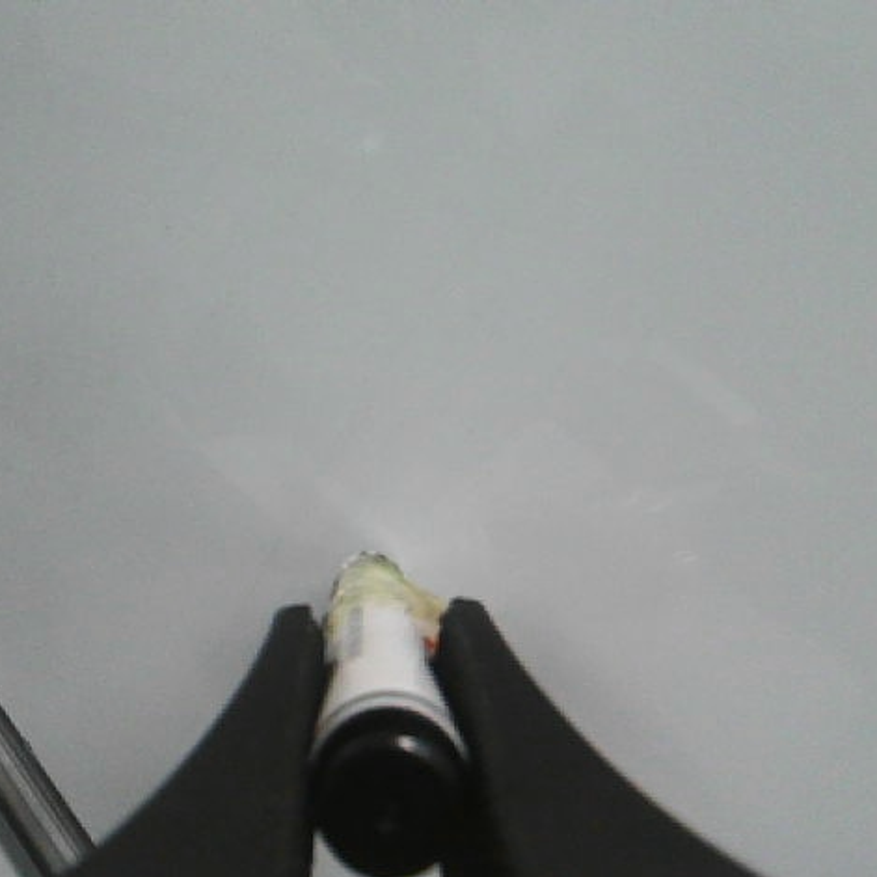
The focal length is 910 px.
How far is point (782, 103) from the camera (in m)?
0.165
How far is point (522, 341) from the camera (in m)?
0.194
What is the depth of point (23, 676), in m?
0.294
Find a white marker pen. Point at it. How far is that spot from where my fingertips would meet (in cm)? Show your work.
Where the fingertips would meet: pixel (387, 675), depth ≈ 11.7 cm
White marker pen: pixel (388, 753), depth ≈ 8.0 cm
Ahead = object depth − fingertip depth = 8.0 − 11.7 = -3.7 cm
Right of the fingertips ≈ 0.0 cm
Down from the fingertips ≈ -0.3 cm
Straight-line distance = √(ahead² + right² + down²) = √((-3.7)² + 0.0² + (-0.3)²) = 3.7 cm
